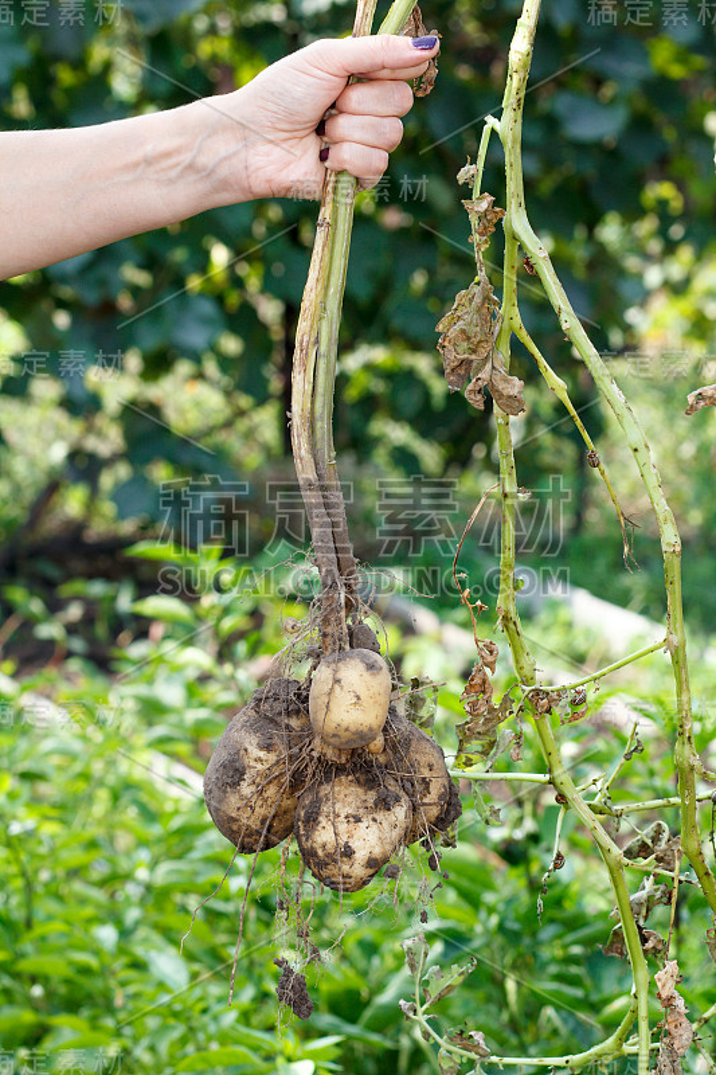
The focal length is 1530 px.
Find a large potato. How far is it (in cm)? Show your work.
Location: (257, 769)
Endpoints: (239, 849), (278, 679)
Size in pixels = √((278 - 239)² + (849 - 679)²) = 174 px
Physical size ≈ 8.1 cm
Depth = focal length · physical size / size in pixels = 1530 · 8.1 / 174 = 71.2 cm
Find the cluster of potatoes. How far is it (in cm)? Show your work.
Location: (331, 771)
Endpoints: (212, 758), (454, 788)
Size in pixels = √((454 - 212)² + (788 - 758)²) = 244 px
Physical size ≈ 11.3 cm
Depth = focal length · physical size / size in pixels = 1530 · 11.3 / 244 = 70.9 cm
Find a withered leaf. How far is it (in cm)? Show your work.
Location: (478, 324)
Endpoints: (470, 165), (481, 407)
Size in pixels = √((481 - 470)² + (407 - 165)²) = 242 px
Physical size ≈ 10.3 cm
Depth = focal length · physical size / size in pixels = 1530 · 10.3 / 242 = 65.1 cm
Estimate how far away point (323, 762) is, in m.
0.718
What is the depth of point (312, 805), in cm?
69.8
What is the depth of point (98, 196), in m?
0.837
